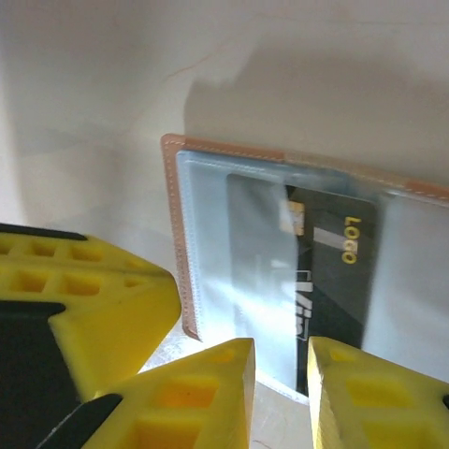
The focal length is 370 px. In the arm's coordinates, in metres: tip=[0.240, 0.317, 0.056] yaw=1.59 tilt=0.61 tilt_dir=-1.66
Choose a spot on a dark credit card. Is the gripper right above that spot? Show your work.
Dark credit card: at (340, 281)
Going straight down, the gripper lands at: (339, 297)
Offset right in the picture ≈ 0.000 m
Offset up in the picture ≈ 0.005 m
Picture right, in the arm's axes = (cos(yaw), sin(yaw)) = (cos(1.59), sin(1.59)) = (-0.019, 1.000)
Picture up, in the arm's axes = (-sin(yaw), cos(yaw)) = (-1.000, -0.019)
Move = offset right × picture right + offset up × picture up = 0.000 × (-0.019, 1.000) + 0.005 × (-1.000, -0.019) = (-0.005, 0.000) m
New position = tip + move = (0.240, 0.317) + (-0.005, 0.000) = (0.235, 0.317) m
Distance to move = √((-0.005)² + 0.000²) = 0.005 m
Lined up (within 0.02 m)? 0.005 < 0.02, so yes
